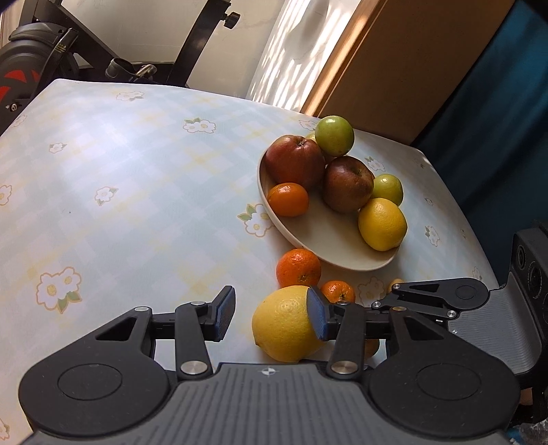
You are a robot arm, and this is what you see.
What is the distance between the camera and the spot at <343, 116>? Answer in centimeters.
50.3 centimeters.
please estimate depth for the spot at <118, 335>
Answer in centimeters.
Looks like 7.4 centimeters.
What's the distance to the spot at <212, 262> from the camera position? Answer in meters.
Roughly 0.217 meters.
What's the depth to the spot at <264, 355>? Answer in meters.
Depth: 0.187 meters.
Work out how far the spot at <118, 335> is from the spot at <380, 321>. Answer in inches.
Somewhere around 3.9 inches.
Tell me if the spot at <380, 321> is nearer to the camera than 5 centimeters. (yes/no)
no
